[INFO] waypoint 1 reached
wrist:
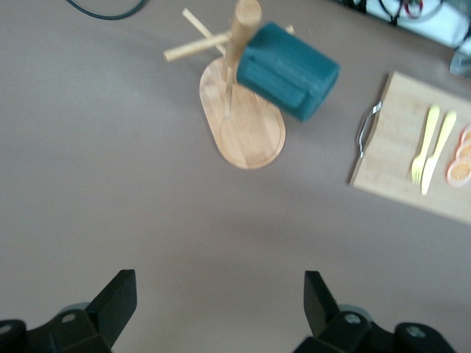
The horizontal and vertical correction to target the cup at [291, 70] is 7 centimetres right and 16 centimetres up.
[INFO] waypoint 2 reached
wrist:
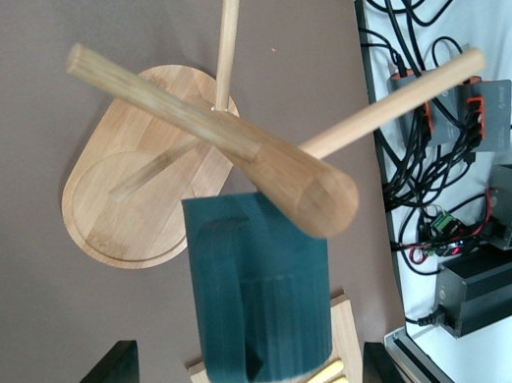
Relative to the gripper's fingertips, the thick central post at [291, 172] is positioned 2 centimetres right, 8 centimetres up and 2 centimetres back.
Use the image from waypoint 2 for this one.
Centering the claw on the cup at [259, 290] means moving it 0 centimetres right and 3 centimetres up.
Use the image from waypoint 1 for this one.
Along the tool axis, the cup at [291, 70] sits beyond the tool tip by 15 centimetres.
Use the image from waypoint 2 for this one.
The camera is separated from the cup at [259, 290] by 17 centimetres.
